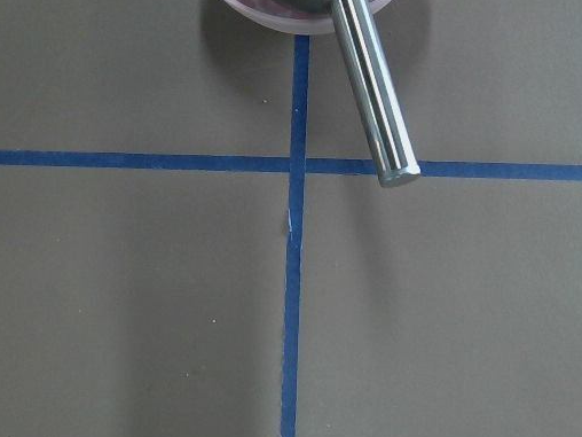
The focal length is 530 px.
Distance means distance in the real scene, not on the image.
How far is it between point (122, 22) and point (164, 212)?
0.428 ft

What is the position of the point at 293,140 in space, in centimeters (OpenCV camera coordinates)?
(0.2, -5.1, 35.1)

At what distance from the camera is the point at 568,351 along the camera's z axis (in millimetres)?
332

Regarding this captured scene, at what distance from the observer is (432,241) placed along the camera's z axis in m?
0.342

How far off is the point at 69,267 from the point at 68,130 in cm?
9.2

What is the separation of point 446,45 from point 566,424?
0.850 ft

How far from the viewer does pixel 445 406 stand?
13.29 inches

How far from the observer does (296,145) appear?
35.1 cm

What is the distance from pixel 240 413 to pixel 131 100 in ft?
0.721

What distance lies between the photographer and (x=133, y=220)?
0.359 m

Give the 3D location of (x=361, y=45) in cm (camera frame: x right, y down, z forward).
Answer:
(3.2, -8.0, 24.4)

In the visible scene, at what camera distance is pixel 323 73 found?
35.1cm

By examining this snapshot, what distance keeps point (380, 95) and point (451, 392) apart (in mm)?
206

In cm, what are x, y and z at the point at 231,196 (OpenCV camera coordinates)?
(-3.9, -1.4, 35.4)

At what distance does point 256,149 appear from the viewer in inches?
13.91

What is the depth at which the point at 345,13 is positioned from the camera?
24.9 cm

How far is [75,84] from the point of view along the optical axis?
14.36 inches

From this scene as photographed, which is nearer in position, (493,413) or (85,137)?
(493,413)

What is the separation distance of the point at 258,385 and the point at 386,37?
24.5 centimetres
